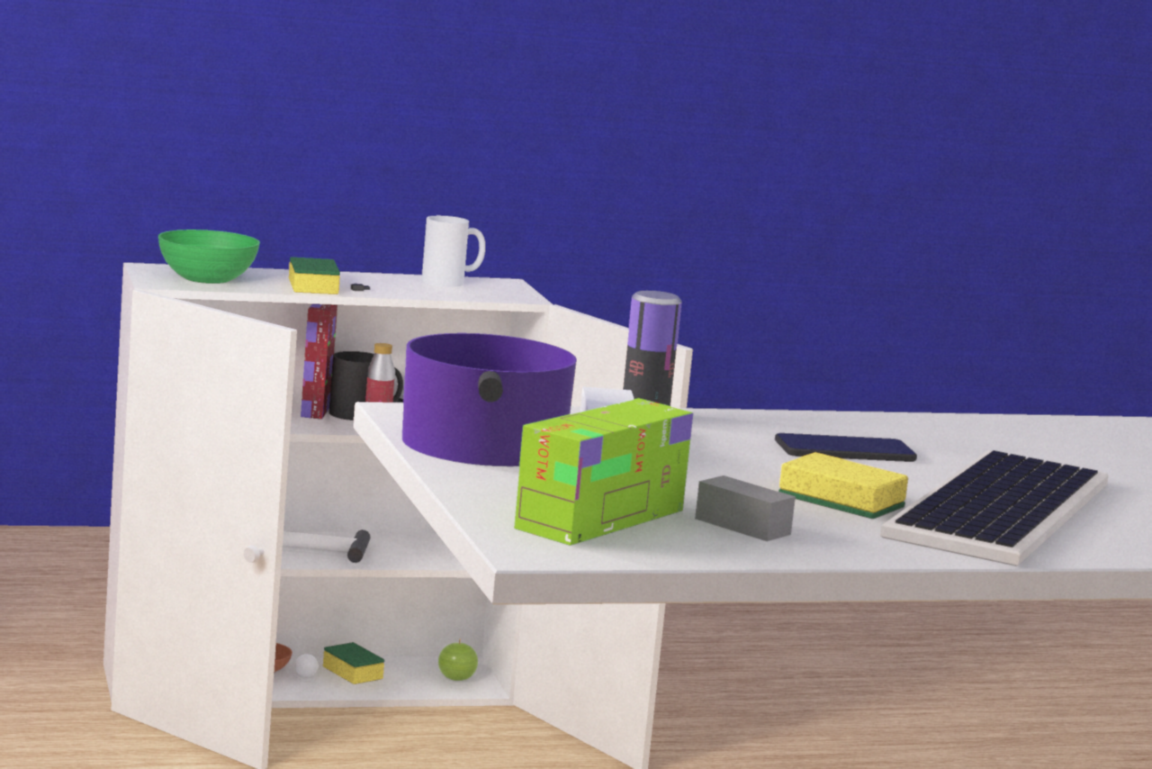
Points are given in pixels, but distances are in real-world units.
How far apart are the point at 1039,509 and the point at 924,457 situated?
243mm

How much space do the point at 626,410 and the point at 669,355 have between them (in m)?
0.36

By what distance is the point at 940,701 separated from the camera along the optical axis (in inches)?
169.88

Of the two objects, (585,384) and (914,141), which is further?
(914,141)

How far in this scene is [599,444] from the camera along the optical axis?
2.06 m

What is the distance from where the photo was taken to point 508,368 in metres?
2.43

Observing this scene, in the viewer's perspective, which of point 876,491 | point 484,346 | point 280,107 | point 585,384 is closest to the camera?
point 876,491

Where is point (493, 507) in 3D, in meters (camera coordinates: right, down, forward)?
(-0.075, 0.112, 2.146)

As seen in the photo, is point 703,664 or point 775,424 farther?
point 703,664

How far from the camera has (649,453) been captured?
2124mm

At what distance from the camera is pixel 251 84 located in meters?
4.73

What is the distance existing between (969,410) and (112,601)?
7.143 feet

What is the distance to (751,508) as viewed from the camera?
2.13 metres

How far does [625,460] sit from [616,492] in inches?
1.15

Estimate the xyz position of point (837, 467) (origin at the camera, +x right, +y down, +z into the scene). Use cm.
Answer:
(25.2, 8.0, 227.5)

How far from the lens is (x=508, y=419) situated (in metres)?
2.28

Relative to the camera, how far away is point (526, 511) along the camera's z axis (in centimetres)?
207.4
